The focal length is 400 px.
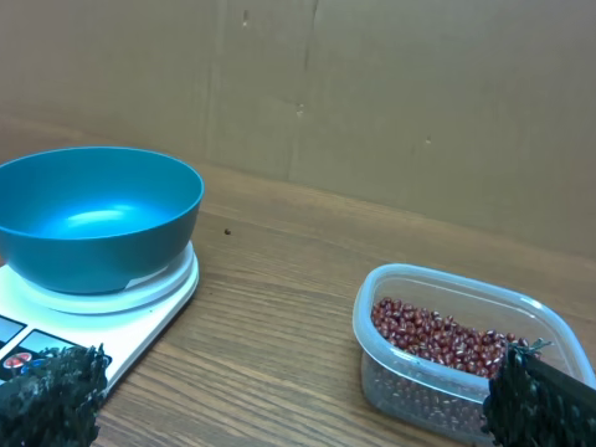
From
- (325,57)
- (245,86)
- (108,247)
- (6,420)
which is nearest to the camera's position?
(6,420)

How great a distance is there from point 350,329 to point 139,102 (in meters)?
0.52

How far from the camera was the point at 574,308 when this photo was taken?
446mm

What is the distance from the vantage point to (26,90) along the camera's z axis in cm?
71.5

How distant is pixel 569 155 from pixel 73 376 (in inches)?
23.80

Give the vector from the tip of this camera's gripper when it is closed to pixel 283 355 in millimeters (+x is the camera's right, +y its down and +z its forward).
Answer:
(-13, 73, 234)

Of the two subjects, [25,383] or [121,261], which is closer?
[25,383]

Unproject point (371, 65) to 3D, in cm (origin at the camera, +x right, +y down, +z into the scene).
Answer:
(10.0, -21.5, 54.3)

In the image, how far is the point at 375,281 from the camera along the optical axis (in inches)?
12.48

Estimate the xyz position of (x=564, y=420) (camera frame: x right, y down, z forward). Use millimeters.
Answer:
(49, 36, 72)

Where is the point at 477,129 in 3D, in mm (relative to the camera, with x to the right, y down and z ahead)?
(242, -127, 539)

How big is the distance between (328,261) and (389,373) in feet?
0.69

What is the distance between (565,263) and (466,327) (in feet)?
0.97

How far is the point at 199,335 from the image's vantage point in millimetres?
335

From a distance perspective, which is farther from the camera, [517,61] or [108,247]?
[517,61]

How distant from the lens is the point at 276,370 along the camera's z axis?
0.32 metres

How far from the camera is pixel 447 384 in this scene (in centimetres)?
23.9

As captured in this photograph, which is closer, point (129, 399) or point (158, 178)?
point (129, 399)

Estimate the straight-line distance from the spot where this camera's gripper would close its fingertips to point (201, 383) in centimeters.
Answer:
22.9

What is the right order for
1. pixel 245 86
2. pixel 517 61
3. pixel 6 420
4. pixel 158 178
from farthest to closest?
pixel 245 86, pixel 517 61, pixel 158 178, pixel 6 420

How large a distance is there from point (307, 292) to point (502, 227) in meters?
0.34

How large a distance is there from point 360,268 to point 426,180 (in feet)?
0.68

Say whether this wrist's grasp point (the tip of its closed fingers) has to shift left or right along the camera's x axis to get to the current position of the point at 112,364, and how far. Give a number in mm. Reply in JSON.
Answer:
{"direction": "left", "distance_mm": 128}

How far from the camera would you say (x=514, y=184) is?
1.816 ft

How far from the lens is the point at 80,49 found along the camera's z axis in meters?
0.66

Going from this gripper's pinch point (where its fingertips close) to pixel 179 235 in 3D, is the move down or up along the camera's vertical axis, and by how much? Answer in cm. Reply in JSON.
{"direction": "up", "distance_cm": 2.5}

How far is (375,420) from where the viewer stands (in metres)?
0.29
